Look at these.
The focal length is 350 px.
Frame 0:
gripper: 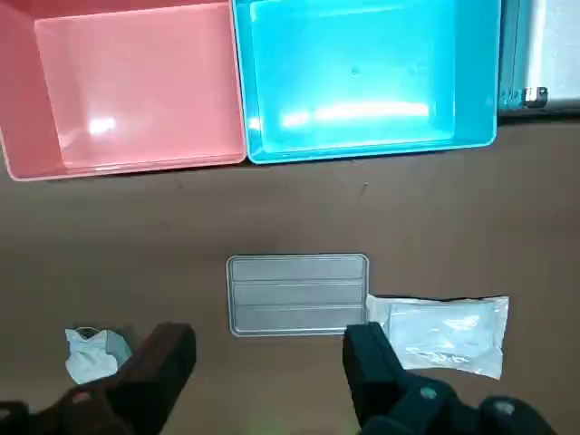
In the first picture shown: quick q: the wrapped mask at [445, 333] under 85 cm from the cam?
yes
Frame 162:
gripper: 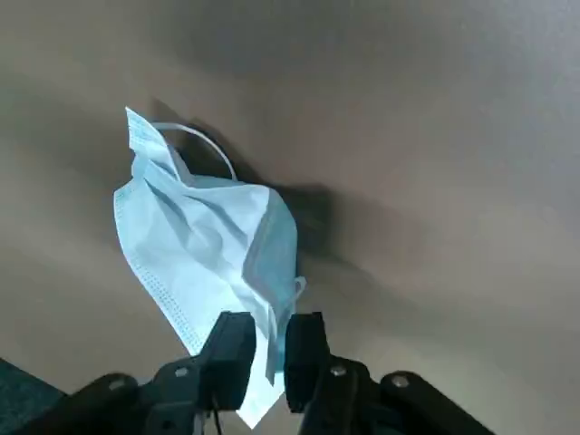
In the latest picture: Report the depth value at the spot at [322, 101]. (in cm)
approximately 15.3 cm
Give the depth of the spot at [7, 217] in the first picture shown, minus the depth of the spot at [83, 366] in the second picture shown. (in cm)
16.6 cm
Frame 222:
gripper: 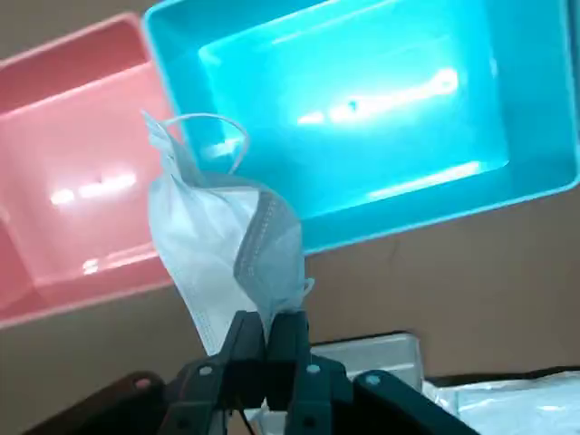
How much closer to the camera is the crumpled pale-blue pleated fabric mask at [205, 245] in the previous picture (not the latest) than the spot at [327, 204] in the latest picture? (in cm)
20.5 cm
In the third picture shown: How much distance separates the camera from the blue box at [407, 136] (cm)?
approximately 38.8 cm
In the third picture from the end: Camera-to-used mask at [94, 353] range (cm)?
approximately 61.8 cm
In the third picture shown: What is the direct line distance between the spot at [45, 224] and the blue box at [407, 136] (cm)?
approximately 47.0 cm
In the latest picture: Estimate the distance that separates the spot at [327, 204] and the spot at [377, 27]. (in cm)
approximately 19.6 cm
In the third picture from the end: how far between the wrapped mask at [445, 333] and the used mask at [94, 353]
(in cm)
approximately 61.0 cm
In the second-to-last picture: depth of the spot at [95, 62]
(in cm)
approximately 18.4 cm
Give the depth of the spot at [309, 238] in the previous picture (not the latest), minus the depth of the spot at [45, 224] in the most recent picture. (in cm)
-26.4 cm
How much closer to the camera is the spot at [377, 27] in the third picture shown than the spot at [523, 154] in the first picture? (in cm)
18.2 cm
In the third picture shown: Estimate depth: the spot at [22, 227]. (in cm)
approximately 46.4 cm
